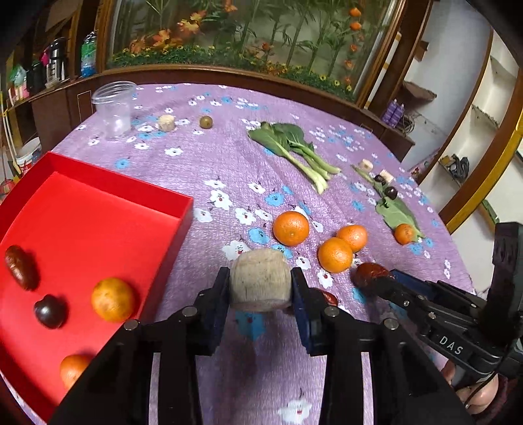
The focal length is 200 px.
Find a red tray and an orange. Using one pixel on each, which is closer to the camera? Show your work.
Red tray: at (90, 223), depth ≈ 14.7 cm
Orange: at (291, 225), depth ≈ 18.4 cm
Comparison: 14.7 < 18.4
Closer: red tray
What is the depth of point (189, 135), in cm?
29.2
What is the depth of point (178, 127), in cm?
30.3
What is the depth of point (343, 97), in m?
1.146
